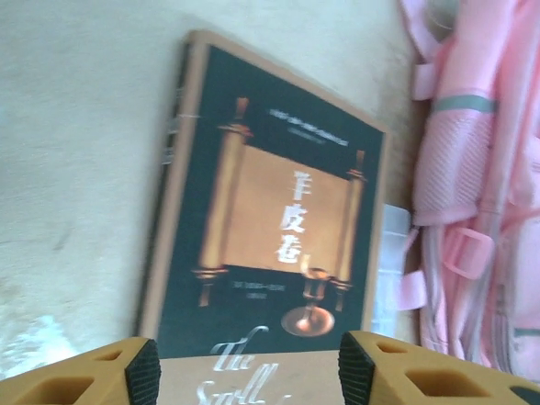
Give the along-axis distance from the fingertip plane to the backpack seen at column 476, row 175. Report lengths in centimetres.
Around 17.1 centimetres
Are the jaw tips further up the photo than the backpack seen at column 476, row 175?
No
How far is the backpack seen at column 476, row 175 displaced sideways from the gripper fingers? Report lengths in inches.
6.2 inches to the right
